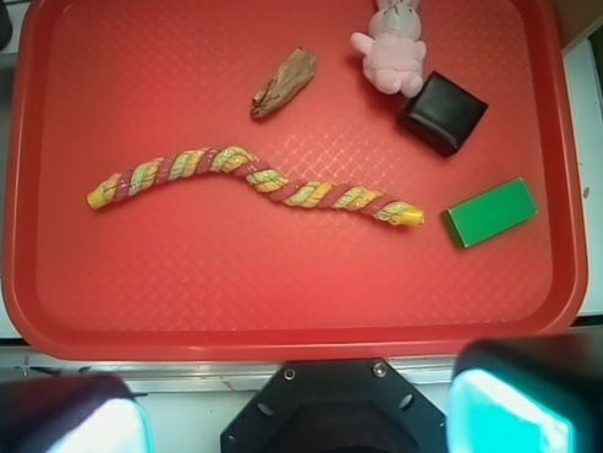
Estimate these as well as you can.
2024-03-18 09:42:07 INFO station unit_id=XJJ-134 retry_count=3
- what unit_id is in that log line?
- XJJ-134
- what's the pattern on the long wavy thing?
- It has twisted spiral stripes in yellow, green and dark pink.
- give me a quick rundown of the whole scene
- A red tray with a raised rim fills most of the view, holding a pink plush bunny, a black block, a green block, a brown woody-looking piece and a long twisted multicolour stick. Dark gripper parts show along the bottom edge, with bright cyan-white patches on both sides.
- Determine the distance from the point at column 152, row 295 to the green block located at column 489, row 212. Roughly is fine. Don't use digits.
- twenty-five centimetres
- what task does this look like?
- picking objects from a tray
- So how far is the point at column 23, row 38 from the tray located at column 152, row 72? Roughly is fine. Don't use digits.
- ten centimetres
